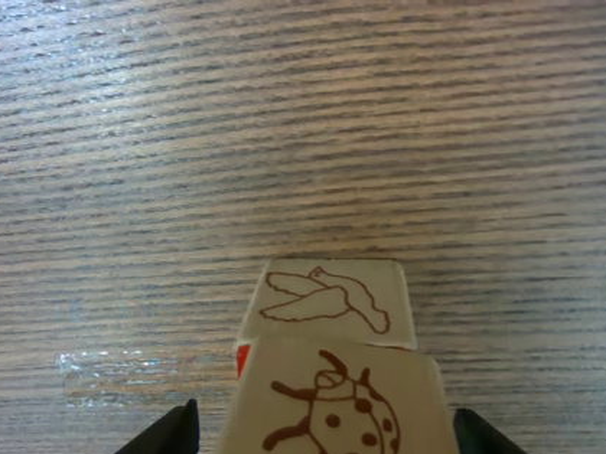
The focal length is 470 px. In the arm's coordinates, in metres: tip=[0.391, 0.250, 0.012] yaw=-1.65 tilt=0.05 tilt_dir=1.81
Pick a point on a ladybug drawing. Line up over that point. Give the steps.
Ladybug drawing: pixel (335, 425)
Going straight down, the gripper lands at: (327, 363)
Offset right in the image ≈ 0.003 m
Offset up in the image ≈ 0.026 m (measured in the arm's xy plane; from this camera angle, the point appears below the landing spot)
Image right, in the arm's axes = (cos(yaw), sin(yaw)) = (cos(-1.65), sin(-1.65)) = (-0.079, -0.997)
Image up, in the arm's axes = (-sin(yaw), cos(yaw)) = (0.997, -0.079)
Move = offset right × image right + offset up × image up = 0.003 × (-0.079, -0.997) + 0.026 × (0.997, -0.079) = (0.026, -0.005) m
Target = tip + move = (0.391, 0.250) + (0.026, -0.005) = (0.417, 0.245) m
Length of the move = √(0.026² + (-0.005)²) = 0.026 m
Lined up to begin with (within 0.02 m)? 0.026 ≥ 0.02, so no
